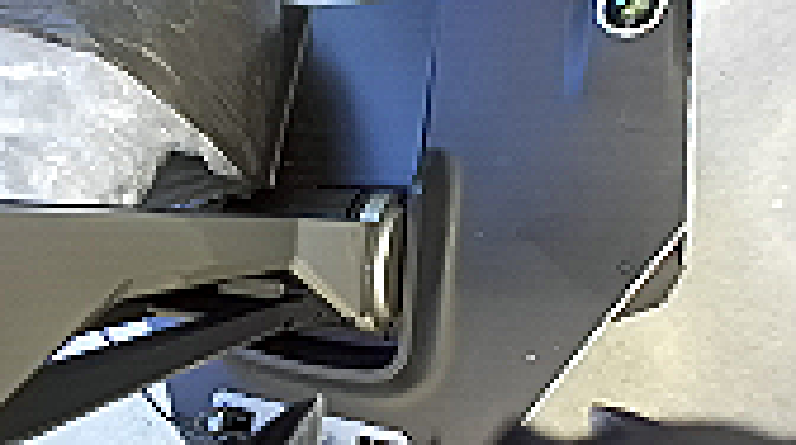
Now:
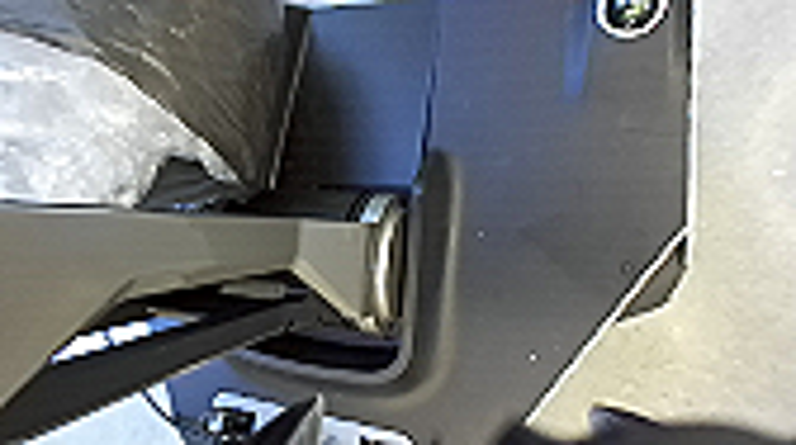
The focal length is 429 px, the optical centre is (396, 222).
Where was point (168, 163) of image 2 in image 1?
[168, 159]
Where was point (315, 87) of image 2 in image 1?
[314, 83]
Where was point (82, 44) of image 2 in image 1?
[82, 40]
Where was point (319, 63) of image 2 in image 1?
[319, 59]
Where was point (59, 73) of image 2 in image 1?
[59, 68]
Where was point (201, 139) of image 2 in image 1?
[202, 134]
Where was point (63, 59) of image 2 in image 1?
[63, 54]
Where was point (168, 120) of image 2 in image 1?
[168, 115]
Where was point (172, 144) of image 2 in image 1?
[173, 139]
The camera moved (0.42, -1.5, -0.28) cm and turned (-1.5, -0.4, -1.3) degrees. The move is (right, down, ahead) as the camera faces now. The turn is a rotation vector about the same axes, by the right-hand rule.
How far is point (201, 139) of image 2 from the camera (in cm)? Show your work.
Match in image 1: (202, 134)
Lens distortion: small
Corrected for the turn = (202, 134) rotated by (1.5, 0.4, 1.3) degrees = (207, 118)
Parallax in y = 118 - 139 = -21 px
Pixels from centre = 118 - 222 = -104 px
Depth = (focal length * move down - pixels from centre * move ahead) / parallax = (429 * (-1.5) - (-104) * (-0.28)) / (-21) = (-643.5 - 29.12) / (-21) = -672.62 / (-21) = 32.0 cm
